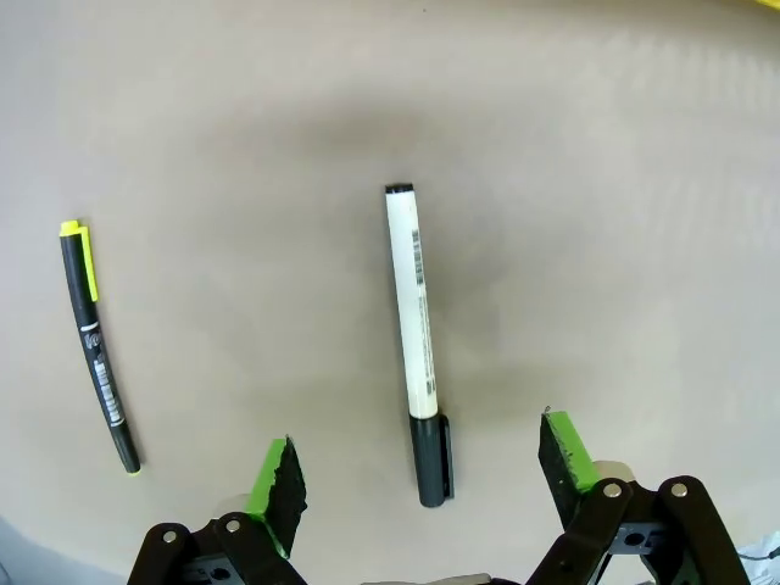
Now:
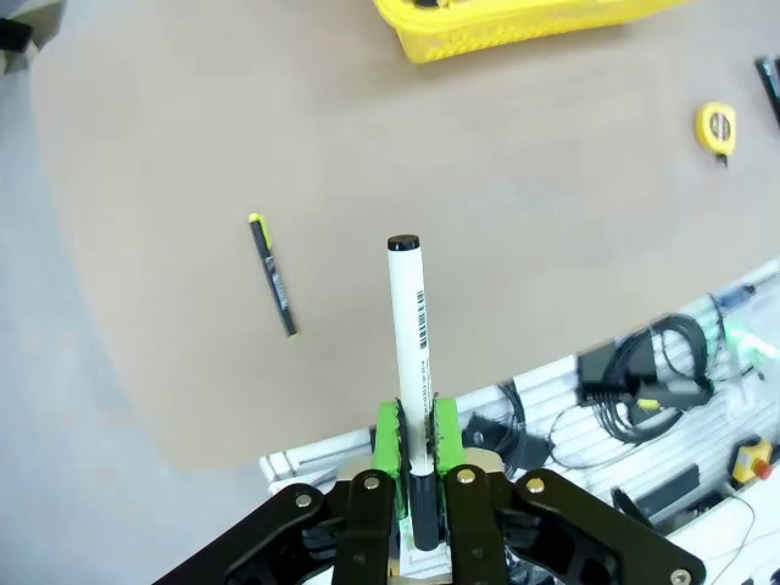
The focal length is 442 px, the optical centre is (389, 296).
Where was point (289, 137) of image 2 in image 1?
[177, 43]
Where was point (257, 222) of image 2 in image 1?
[75, 239]
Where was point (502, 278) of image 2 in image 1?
hidden
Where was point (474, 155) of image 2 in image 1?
[637, 232]
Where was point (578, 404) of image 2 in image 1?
hidden
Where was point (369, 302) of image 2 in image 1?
hidden
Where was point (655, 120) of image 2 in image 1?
out of view
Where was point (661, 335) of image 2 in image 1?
hidden
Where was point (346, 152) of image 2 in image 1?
[305, 117]
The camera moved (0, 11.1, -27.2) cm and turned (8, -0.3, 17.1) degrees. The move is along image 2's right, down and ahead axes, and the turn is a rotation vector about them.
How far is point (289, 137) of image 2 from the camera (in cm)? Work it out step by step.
Same point in image 1: (177, 43)
Lens distortion: too large to triangulate
Depth by eye ≈ 41.5 cm
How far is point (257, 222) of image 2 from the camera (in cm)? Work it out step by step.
Same point in image 1: (75, 239)
Lens distortion: too large to triangulate
Depth by eye ≈ 42.7 cm
